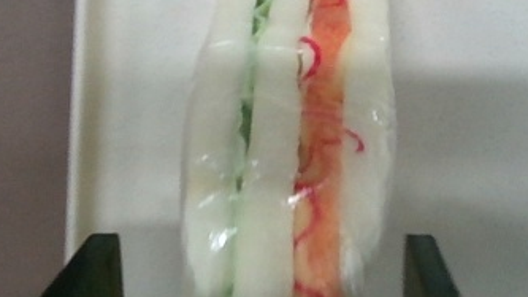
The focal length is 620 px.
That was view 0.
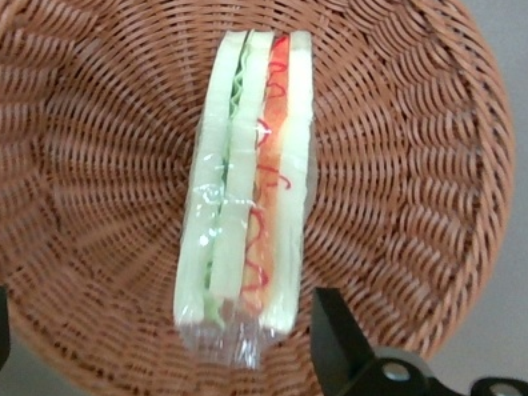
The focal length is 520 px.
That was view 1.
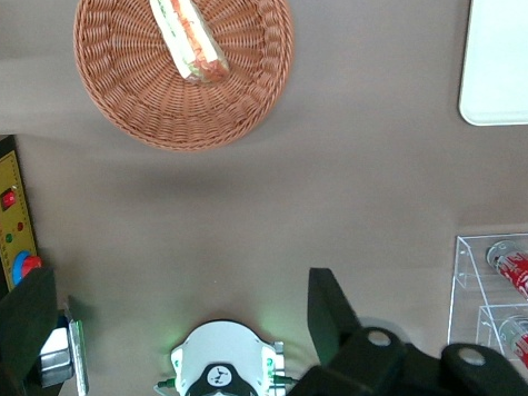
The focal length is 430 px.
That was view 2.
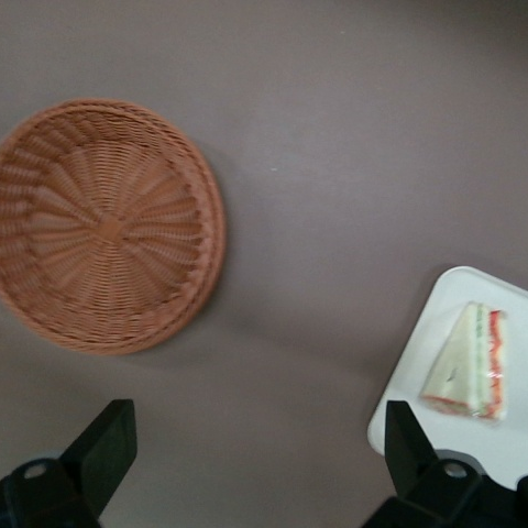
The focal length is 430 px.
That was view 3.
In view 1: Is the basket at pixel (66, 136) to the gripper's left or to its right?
left
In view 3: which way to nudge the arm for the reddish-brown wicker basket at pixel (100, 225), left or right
left
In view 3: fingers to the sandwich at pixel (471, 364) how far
15.0 inches
